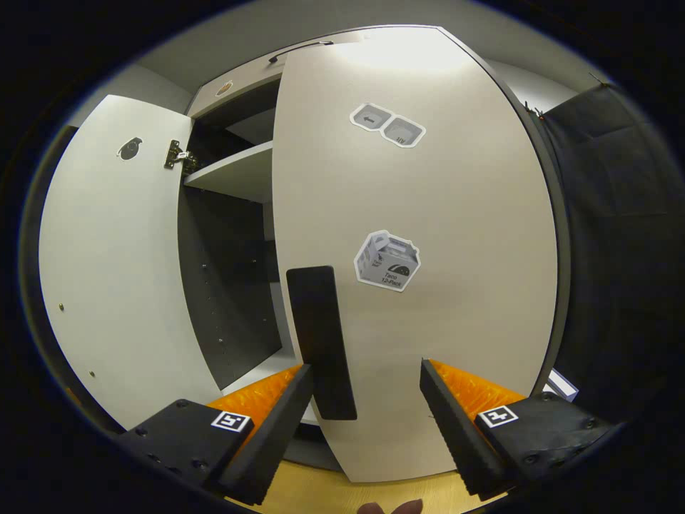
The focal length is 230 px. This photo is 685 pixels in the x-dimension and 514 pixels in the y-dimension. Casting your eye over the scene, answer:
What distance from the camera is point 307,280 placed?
177 millimetres

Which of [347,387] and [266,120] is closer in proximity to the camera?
[347,387]

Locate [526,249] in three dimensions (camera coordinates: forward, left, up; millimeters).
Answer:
(144, -152, 8)

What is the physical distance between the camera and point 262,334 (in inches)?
19.90

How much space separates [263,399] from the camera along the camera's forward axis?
0.300 ft

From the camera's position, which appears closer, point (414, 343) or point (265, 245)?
point (414, 343)

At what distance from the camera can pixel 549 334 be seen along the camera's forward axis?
0.139 m

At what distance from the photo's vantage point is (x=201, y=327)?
1.084 ft

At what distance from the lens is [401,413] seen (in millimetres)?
171

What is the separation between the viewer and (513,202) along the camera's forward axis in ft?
0.475

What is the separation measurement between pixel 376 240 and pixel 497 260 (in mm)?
100

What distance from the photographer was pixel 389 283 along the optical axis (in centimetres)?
16.8

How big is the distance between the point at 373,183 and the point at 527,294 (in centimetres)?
16.8

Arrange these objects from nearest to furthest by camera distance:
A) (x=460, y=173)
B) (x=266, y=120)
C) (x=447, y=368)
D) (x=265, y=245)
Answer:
(x=447, y=368) → (x=460, y=173) → (x=266, y=120) → (x=265, y=245)

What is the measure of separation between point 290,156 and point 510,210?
194 mm

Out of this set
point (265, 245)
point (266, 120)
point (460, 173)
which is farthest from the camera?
point (265, 245)

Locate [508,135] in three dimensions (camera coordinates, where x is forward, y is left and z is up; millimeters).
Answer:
(140, -149, 131)

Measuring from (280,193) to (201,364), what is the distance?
354 mm

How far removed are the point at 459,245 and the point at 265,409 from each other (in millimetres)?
174

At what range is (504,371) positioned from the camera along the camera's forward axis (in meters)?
0.150

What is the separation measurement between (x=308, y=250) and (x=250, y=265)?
0.375 metres

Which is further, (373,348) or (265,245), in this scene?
(265,245)

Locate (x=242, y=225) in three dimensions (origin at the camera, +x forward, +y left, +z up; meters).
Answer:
(0.480, 0.228, 0.082)
